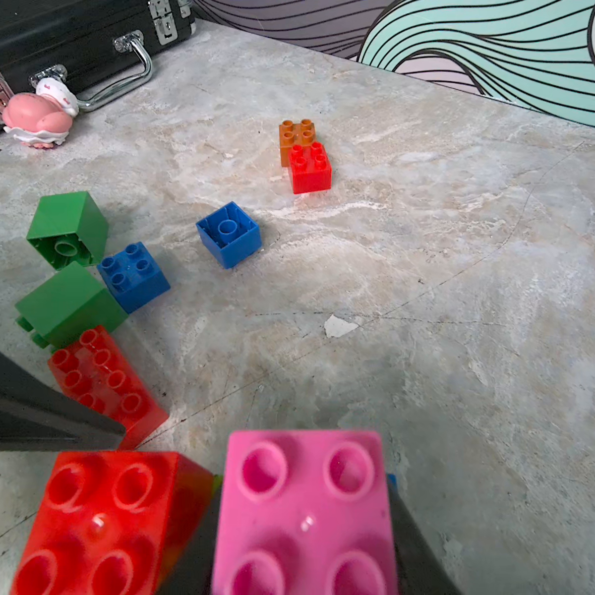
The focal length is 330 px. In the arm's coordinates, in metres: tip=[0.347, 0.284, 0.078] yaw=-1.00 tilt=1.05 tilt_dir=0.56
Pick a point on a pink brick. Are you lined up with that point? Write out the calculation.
Pink brick: pixel (302, 489)
Spot straight below the gripper: (300, 484)
Offset right in the image ~ 0.000 m
Offset up in the image ~ -0.004 m
Image right, in the arm's axes = (cos(yaw), sin(yaw)) = (cos(-1.00), sin(-1.00)) = (0.540, -0.841)
Image up, in the arm's axes = (-sin(yaw), cos(yaw)) = (0.841, 0.540)
Move = offset right * image right + offset up * image up = 0.000 * (0.540, -0.841) + (-0.004) * (0.841, 0.540) = (-0.003, -0.002) m
Goal = tip + move = (0.347, 0.284) + (-0.003, -0.002) = (0.344, 0.282) m
Length of the move = sqrt((-0.003)**2 + (-0.002)**2) = 0.004 m
Lined up (within 0.02 m)? 0.004 < 0.02, so yes
